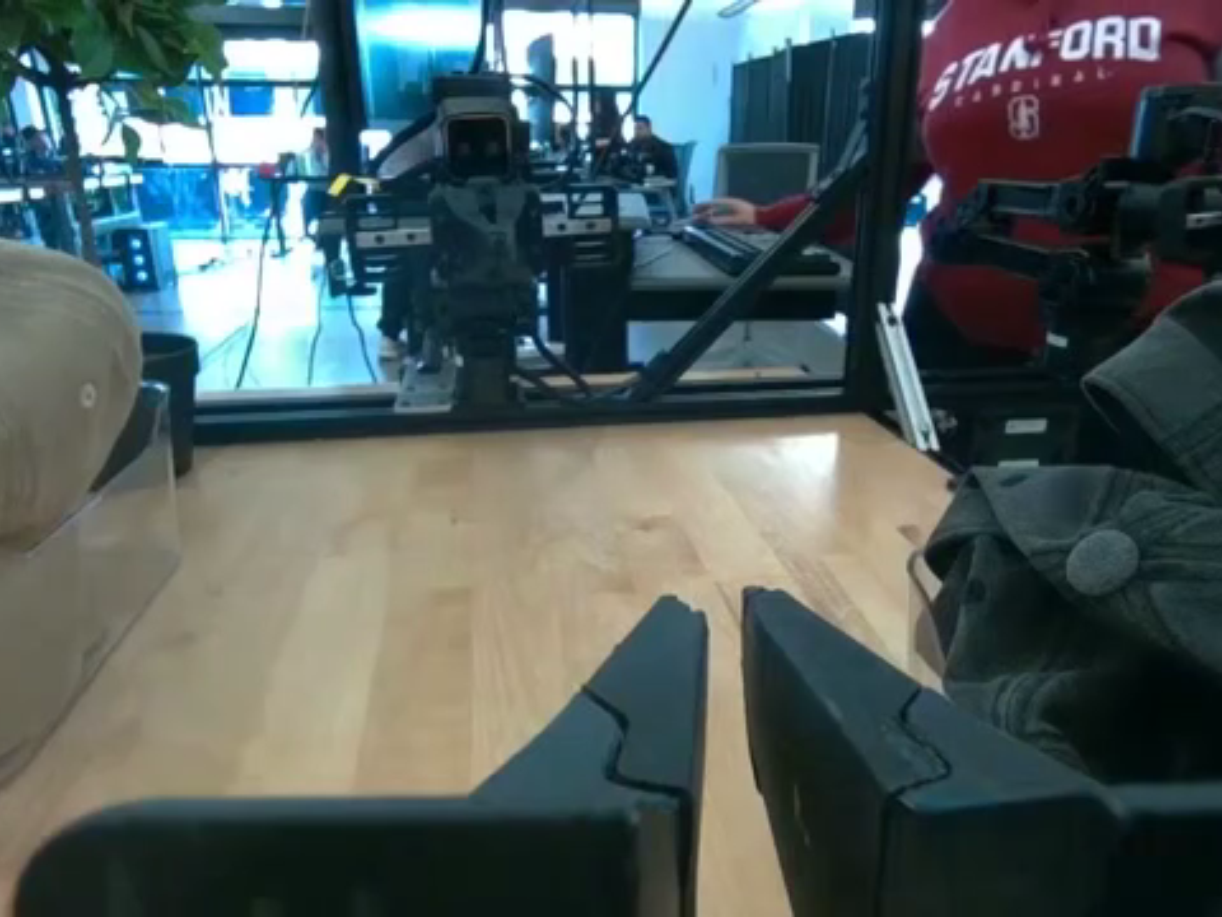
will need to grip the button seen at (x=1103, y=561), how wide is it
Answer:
Something like 0.7 inches.
